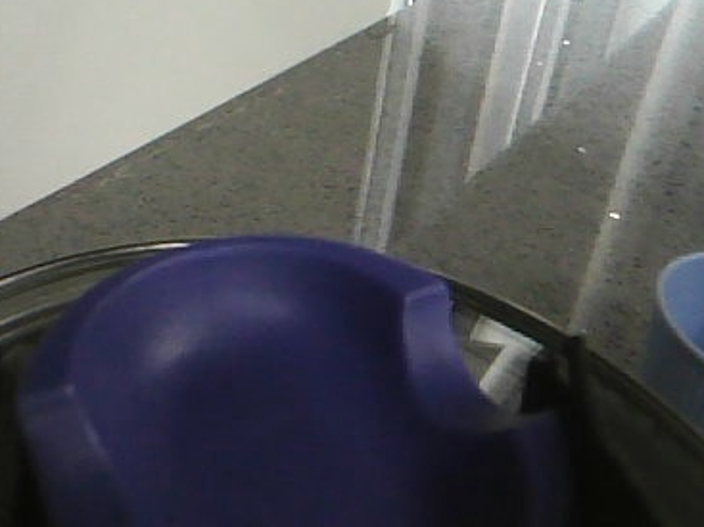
The distance from the camera to point column 152, row 194 is 53.7 centimeters.
Measured from the camera, point column 173, row 464 is 11.6 centimeters away.
For point column 100, row 227 versus point column 555, row 426, closer to the camera is point column 555, row 426.
Straight-line distance, point column 100, row 227 to point column 543, row 14: 49.4 centimeters.
Seen from the camera, point column 543, row 14 lies at a depth of 83.5 centimeters.
